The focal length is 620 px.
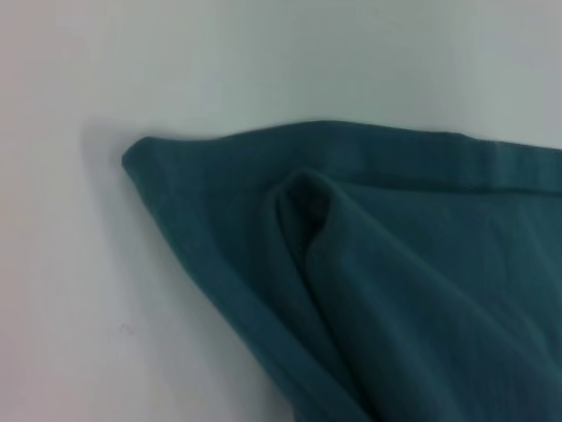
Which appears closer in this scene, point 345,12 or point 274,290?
point 274,290

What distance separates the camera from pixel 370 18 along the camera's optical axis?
0.964 ft

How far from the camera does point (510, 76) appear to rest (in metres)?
0.335

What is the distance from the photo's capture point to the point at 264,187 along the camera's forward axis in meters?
0.239

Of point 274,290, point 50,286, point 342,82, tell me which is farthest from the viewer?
point 342,82

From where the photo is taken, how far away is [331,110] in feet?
0.876

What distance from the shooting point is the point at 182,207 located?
0.220 meters

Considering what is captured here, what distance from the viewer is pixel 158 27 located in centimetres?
23.6

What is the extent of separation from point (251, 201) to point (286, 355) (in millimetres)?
58

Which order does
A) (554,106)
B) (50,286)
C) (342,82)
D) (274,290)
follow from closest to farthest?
(50,286) < (274,290) < (342,82) < (554,106)

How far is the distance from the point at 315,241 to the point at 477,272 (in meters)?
0.087

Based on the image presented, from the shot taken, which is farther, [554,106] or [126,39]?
[554,106]

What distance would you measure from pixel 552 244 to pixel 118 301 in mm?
215

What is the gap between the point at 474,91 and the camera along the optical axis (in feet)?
1.042

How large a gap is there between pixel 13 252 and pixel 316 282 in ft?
0.339

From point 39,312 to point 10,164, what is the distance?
0.047 meters

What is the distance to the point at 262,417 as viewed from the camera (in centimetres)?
21.9

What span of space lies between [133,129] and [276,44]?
76 mm

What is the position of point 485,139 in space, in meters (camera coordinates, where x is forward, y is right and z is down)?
(0.311, 0.101, -0.036)

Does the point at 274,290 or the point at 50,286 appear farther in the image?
the point at 274,290

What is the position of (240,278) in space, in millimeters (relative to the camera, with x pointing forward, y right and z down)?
(224, -15, 24)

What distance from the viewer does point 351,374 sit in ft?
0.757

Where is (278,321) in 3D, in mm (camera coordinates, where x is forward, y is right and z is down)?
(225, -1, 40)
